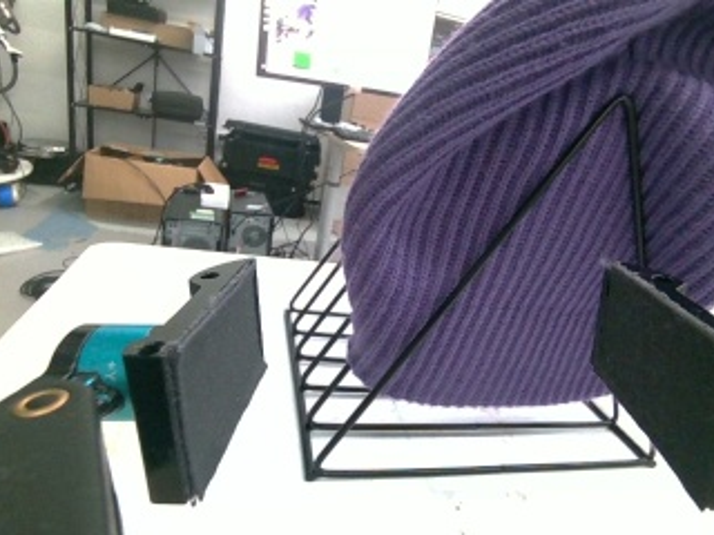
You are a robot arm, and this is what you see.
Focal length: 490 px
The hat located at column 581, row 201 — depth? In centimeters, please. 19.5 centimeters
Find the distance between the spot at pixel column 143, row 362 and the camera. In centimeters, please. 7.0 centimeters
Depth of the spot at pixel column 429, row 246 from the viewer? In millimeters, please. 192 millimeters
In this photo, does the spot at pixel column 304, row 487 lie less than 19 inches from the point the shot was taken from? yes
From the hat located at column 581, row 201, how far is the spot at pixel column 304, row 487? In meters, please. 0.169 meters
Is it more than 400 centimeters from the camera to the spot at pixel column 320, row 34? no
